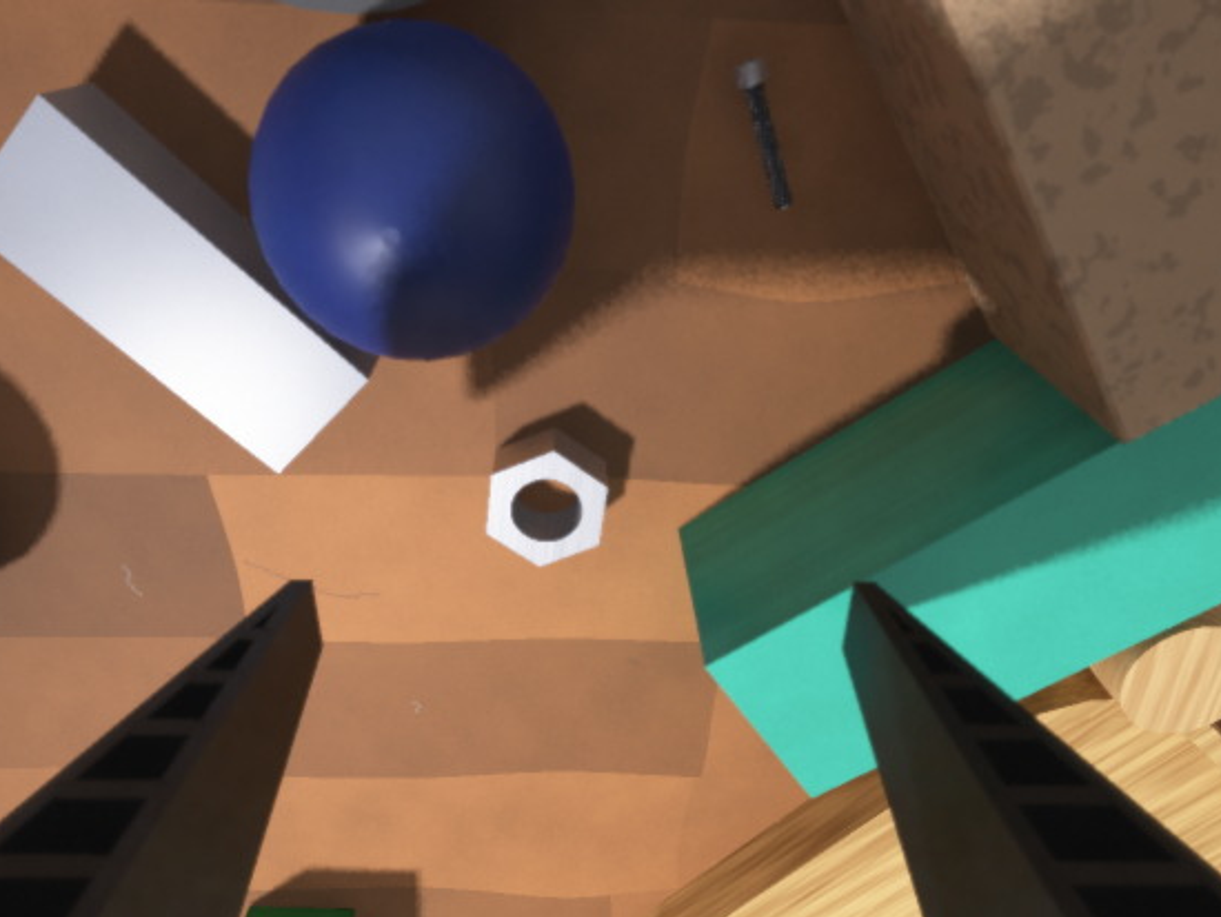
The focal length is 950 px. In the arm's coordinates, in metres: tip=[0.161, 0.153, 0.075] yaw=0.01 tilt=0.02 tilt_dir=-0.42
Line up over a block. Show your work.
Block: at (991, 542)
Spot straight below the gripper: (579, 497)
Gap right in the image ≈ 0.073 m
Gap up in the image ≈ 0.012 m, ignoring height (the point only appears below the landing spot because of the viewpoint)
Image right, in the arm's axes = (cos(yaw), sin(yaw)) = (cos(0.01), sin(0.01)) = (1.000, 0.010)
Image up, in the arm's axes = (-sin(yaw), cos(yaw)) = (-0.010, 1.000)
Move = gap right × image right + gap up × image up = 0.073 × (1.000, 0.010) + 0.012 × (-0.010, 1.000) = (0.073, 0.013) m
Goal = tip + move = (0.161, 0.153) + (0.073, 0.013) = (0.234, 0.166) m
Length of the move = √(0.073² + 0.013²) = 0.074 m
Already lined up (within 0.02 m)? 0.074 ≥ 0.02, so no
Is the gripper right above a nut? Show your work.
Nut: at (547, 527)
Spot straight below the gripper: (579, 497)
Gap right in the image ≈ -0.008 m
Gap up in the image ≈ -0.012 m
Image right, in the arm's axes = (cos(yaw), sin(yaw)) = (cos(0.01), sin(0.01)) = (1.000, 0.010)
Image up, in the arm's axes = (-sin(yaw), cos(yaw)) = (-0.010, 1.000)
Move = gap right × image right + gap up × image up = -0.008 × (1.000, 0.010) + (-0.012) × (-0.010, 1.000) = (-0.008, -0.012) m
Goal = tip + move = (0.161, 0.153) + (-0.008, -0.012) = (0.153, 0.141) m
Length of the move = √((-0.008)² + (-0.012)²) = 0.014 m
Lined up (within 0.02 m)? 0.014 < 0.02, so yes
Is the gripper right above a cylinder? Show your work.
Cylinder: at (1184, 673)
Spot straight below the gripper: (579, 497)
Gap right in the image ≈ 0.135 m
Gap up in the image ≈ -0.034 m
Image right, in the arm's axes = (cos(yaw), sin(yaw)) = (cos(0.01), sin(0.01)) = (1.000, 0.010)
Image up, in the arm's axes = (-sin(yaw), cos(yaw)) = (-0.010, 1.000)
Move = gap right × image right + gap up × image up = 0.135 × (1.000, 0.010) + (-0.034) × (-0.010, 1.000) = (0.135, -0.033) m
Goal = tip + move = (0.161, 0.153) + (0.135, -0.033) = (0.296, 0.120) m
Length of the move = √(0.135² + (-0.033)²) = 0.139 m
Lined up (within 0.02 m)? 0.139 ≥ 0.02, so no
